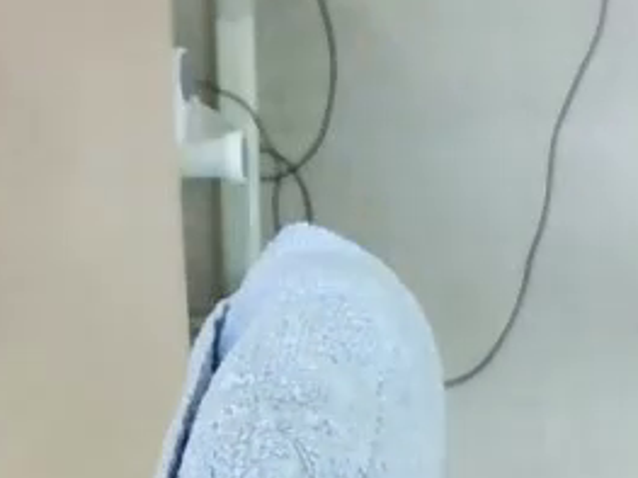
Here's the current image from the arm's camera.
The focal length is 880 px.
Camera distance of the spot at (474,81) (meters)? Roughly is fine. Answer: around 1.30 m
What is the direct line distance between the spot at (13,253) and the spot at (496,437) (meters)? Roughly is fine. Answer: around 1.03 m
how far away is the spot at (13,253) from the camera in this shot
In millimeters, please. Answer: around 433 mm
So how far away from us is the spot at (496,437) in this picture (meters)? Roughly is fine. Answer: around 1.32 m
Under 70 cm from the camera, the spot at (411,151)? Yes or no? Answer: no
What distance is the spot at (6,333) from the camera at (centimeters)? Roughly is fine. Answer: around 43 cm
